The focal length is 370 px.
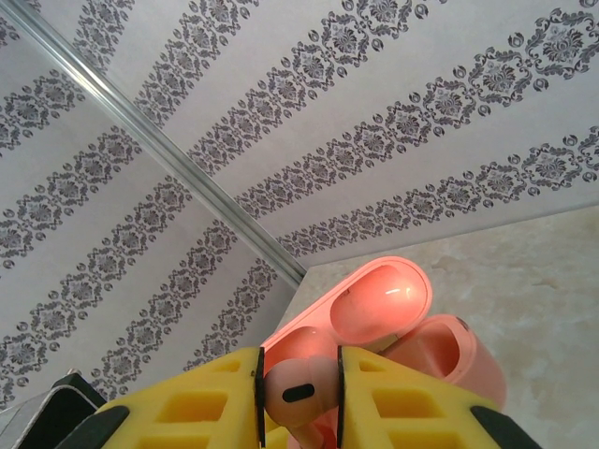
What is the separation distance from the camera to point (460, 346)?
0.089 m

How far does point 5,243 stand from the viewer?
57.3 centimetres

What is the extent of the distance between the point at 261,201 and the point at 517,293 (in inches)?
19.48

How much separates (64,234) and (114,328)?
18.5 cm

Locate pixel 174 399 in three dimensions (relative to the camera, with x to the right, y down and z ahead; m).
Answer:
(-0.023, 0.032, 0.068)

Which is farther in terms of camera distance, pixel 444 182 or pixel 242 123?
pixel 242 123

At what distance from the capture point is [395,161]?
540mm

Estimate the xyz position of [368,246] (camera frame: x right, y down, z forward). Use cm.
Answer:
(13.3, 3.5, 71.4)

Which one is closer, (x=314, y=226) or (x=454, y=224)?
(x=454, y=224)

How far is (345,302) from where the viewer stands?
0.340 ft

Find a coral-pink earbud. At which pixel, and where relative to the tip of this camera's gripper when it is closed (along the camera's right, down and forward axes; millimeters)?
(298, 391), offset (-1, 1, -11)

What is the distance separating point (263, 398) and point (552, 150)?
475 millimetres

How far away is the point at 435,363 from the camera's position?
9.6cm

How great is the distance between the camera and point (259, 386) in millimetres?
78

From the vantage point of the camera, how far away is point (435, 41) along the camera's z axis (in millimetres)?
399

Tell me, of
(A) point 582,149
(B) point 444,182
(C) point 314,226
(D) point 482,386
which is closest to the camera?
(D) point 482,386

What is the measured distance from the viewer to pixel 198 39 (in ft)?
1.769

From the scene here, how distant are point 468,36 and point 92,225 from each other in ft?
2.114
